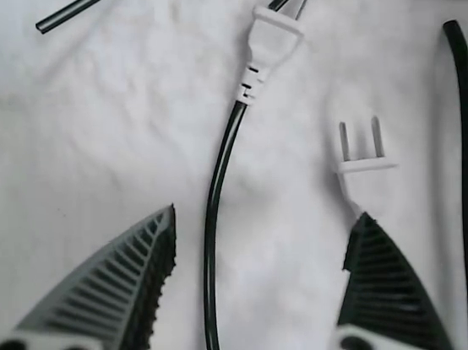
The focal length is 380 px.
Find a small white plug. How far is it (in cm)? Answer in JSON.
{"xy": [363, 180], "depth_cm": 15.2}
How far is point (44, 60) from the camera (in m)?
0.179
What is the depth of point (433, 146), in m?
0.149
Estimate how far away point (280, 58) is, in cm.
15.6
